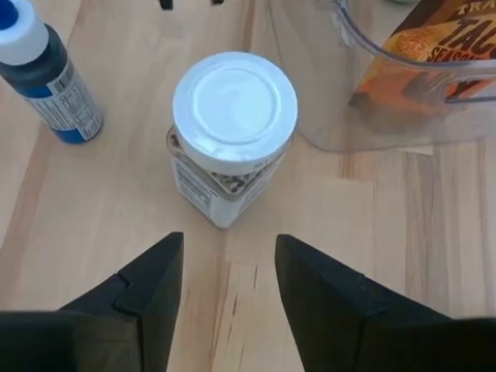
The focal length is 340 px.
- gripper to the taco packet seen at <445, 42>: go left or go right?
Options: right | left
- right
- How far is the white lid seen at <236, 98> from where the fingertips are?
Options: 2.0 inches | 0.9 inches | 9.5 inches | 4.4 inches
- 2.0 inches
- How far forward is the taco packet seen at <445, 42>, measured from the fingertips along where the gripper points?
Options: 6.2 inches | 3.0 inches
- 3.0 inches
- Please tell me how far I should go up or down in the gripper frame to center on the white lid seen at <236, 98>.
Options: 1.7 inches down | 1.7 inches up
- 1.7 inches up
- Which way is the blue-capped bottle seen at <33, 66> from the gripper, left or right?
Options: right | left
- left
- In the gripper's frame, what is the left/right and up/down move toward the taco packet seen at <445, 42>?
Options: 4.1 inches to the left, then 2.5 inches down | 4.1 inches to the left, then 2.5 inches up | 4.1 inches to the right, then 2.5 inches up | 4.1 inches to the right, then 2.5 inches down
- 4.1 inches to the right, then 2.5 inches up
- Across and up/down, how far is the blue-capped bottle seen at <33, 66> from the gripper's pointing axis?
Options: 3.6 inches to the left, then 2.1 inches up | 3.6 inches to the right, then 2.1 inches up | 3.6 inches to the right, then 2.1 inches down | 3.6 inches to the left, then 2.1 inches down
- 3.6 inches to the left, then 2.1 inches up
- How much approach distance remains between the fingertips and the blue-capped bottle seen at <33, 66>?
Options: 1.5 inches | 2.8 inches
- 2.8 inches
